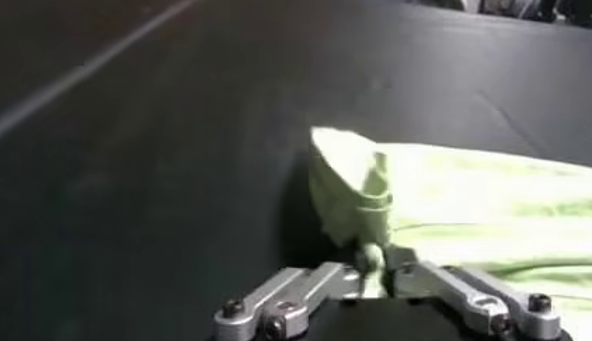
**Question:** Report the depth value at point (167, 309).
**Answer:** Point (167, 309) sits about 21.0 centimeters away.

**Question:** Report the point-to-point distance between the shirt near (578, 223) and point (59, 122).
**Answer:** I'd say 33.6 centimeters.

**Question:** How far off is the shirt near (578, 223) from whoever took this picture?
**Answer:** It's about 24.8 centimeters away.

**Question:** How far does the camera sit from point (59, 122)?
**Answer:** Maybe 32.9 centimeters.

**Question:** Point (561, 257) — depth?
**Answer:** That's 23.7 centimeters.

